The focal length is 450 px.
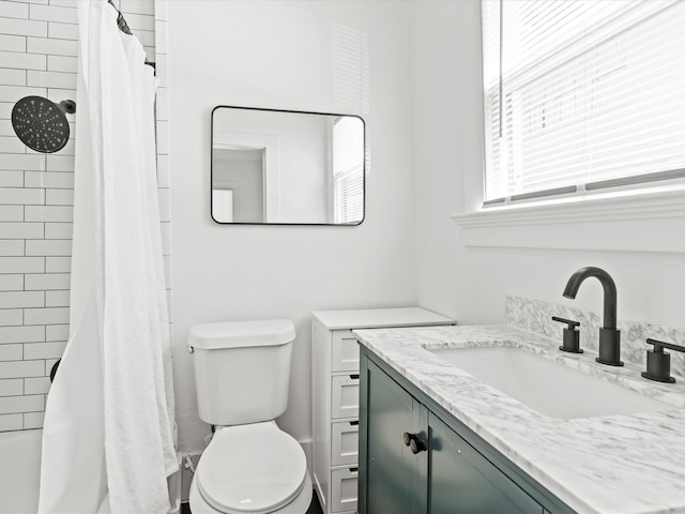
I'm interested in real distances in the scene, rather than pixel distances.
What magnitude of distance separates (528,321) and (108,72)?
5.22 ft

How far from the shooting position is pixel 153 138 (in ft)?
6.20

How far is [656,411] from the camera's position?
86cm

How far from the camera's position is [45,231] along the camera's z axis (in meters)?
2.05

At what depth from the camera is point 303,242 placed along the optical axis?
2.31 meters

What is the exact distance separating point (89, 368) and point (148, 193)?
772 millimetres

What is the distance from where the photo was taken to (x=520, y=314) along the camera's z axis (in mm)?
1545

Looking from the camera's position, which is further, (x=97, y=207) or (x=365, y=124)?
(x=365, y=124)

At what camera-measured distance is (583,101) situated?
1.30 meters

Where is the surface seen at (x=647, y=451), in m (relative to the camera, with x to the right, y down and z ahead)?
(0.46, 0.29, 0.67)

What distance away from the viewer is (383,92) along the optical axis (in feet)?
8.02

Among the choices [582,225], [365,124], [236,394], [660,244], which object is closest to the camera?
[660,244]

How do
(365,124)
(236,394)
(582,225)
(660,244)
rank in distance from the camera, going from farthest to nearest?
(365,124), (236,394), (582,225), (660,244)

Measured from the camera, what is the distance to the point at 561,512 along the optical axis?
61 centimetres

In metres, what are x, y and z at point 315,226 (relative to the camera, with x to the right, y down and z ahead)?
(-0.14, -0.16, 2.32)

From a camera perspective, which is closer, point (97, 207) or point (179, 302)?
point (97, 207)

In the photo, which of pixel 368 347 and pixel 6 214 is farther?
pixel 6 214

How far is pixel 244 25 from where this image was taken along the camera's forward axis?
7.30ft

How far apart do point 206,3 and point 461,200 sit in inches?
61.3

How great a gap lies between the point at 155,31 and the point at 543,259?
1.99 meters

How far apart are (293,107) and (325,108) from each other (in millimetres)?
172

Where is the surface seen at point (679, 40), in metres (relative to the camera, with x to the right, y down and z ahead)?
(0.78, -0.50, 1.03)

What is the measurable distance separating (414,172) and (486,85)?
29.1 inches
